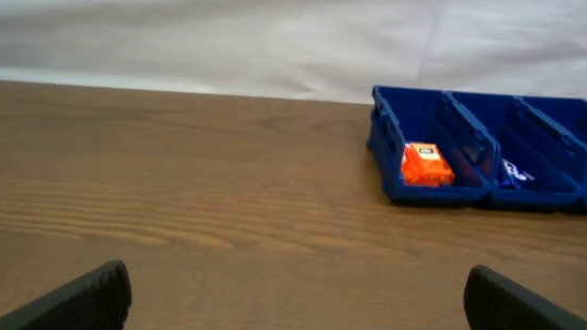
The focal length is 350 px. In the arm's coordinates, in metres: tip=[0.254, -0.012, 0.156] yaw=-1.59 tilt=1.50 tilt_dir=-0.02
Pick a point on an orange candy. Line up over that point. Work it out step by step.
Orange candy: at (424, 167)
Spot straight below the gripper: below the image
Error right in the image ≈ 0.139 m
Error up in the image ≈ 0.263 m
Image right, in the arm's axes = (cos(yaw), sin(yaw)) = (cos(-1.59), sin(-1.59)) = (-0.019, -1.000)
Image up, in the arm's axes = (-sin(yaw), cos(yaw)) = (1.000, -0.019)
Move = error right × image right + error up × image up = 0.139 × (-0.019, -1.000) + 0.263 × (1.000, -0.019) = (0.260, -0.144) m
Target = tip + move = (0.254, -0.012) + (0.260, -0.144) = (0.514, -0.156) m
Length of the move = √(0.260² + (-0.144)²) = 0.297 m
Already lined up (within 0.02 m)? 0.297 ≥ 0.02, so no
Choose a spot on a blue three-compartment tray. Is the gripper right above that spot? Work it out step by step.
Blue three-compartment tray: at (566, 140)
Spot straight below the gripper: below the image
Error right in the image ≈ 0.285 m
Error up in the image ≈ 0.281 m
Image right, in the arm's axes = (cos(yaw), sin(yaw)) = (cos(-1.59), sin(-1.59)) = (-0.019, -1.000)
Image up, in the arm's axes = (-sin(yaw), cos(yaw)) = (1.000, -0.019)
Move = error right × image right + error up × image up = 0.285 × (-0.019, -1.000) + 0.281 × (1.000, -0.019) = (0.276, -0.290) m
Target = tip + move = (0.254, -0.012) + (0.276, -0.290) = (0.530, -0.302) m
Length of the move = √(0.276² + (-0.290)²) = 0.400 m
Lined up (within 0.02 m)? 0.400 ≥ 0.02, so no
